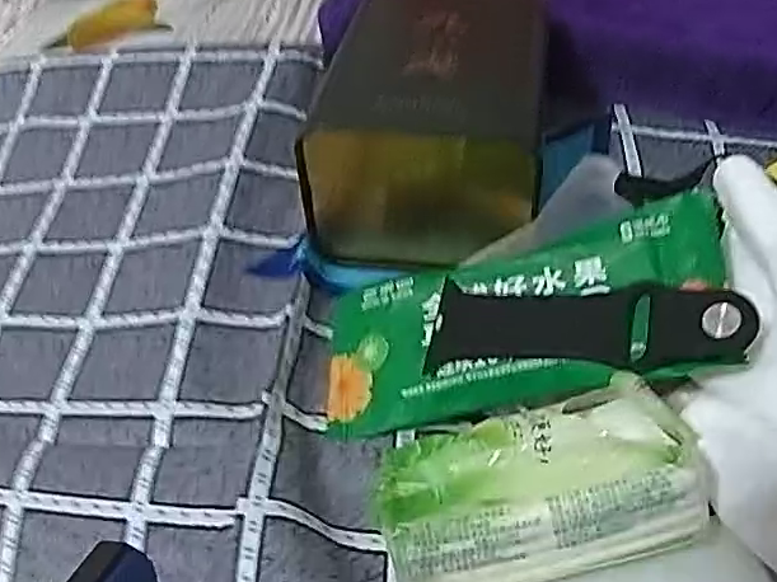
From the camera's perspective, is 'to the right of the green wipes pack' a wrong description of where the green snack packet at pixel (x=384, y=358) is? Yes
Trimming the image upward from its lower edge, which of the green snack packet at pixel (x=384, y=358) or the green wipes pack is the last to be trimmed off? The green snack packet
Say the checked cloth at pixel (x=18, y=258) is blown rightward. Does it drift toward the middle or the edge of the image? The middle
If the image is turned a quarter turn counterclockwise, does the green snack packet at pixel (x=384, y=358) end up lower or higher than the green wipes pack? Lower
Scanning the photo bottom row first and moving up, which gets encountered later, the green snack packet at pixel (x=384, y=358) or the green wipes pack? The green snack packet
